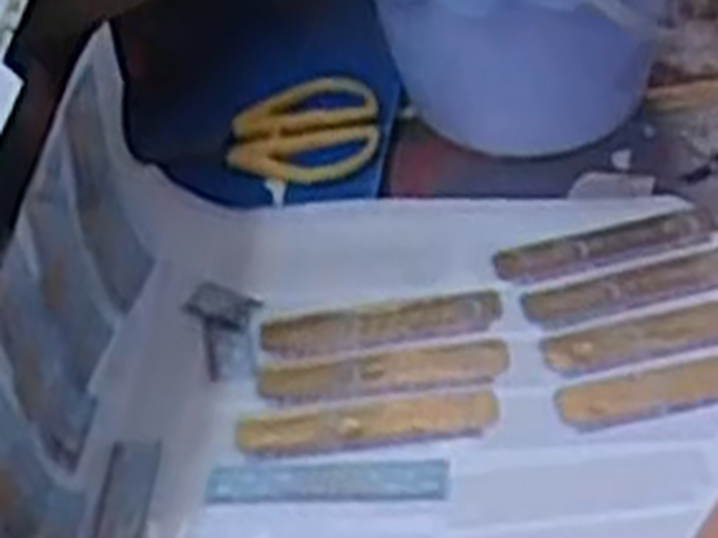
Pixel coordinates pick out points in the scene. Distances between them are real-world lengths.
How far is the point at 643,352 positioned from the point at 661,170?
110mm

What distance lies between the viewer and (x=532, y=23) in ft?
1.933

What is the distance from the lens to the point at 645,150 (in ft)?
2.181

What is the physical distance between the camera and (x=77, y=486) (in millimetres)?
559

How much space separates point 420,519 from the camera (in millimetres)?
531

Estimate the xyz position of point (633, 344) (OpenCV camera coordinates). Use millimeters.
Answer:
(102, 28, 579)

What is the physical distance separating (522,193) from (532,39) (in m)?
0.079

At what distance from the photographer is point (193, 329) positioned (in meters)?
0.613

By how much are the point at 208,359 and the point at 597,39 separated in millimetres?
194

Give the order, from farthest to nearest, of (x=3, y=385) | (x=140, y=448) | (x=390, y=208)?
(x=390, y=208)
(x=140, y=448)
(x=3, y=385)

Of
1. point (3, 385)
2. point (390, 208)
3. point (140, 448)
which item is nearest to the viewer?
point (3, 385)

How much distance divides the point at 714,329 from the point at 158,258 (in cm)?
21.7

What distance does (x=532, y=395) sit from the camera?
22.31 inches

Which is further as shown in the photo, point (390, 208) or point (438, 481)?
point (390, 208)

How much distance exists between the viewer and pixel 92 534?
1.797ft

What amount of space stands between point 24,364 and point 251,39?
30.7cm

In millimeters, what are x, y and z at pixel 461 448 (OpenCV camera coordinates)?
(36, 63, 553)

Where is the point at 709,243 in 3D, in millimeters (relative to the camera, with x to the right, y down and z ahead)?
(140, -10, 618)

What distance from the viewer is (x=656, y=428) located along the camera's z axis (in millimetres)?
548

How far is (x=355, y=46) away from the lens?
79.9 cm

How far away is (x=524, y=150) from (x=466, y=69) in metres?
0.061

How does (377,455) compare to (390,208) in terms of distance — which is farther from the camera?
(390,208)
